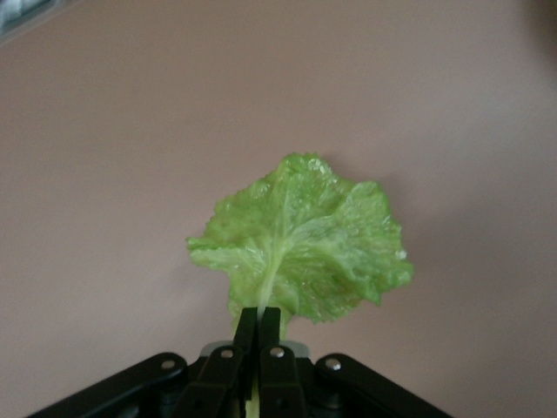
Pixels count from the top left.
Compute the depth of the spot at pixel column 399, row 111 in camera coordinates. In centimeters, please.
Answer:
approx. 27.3 centimeters
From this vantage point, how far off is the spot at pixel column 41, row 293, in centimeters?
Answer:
approx. 28.9 centimeters
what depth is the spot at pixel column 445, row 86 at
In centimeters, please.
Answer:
approx. 27.1 centimeters
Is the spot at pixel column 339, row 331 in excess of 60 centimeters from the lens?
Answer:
no
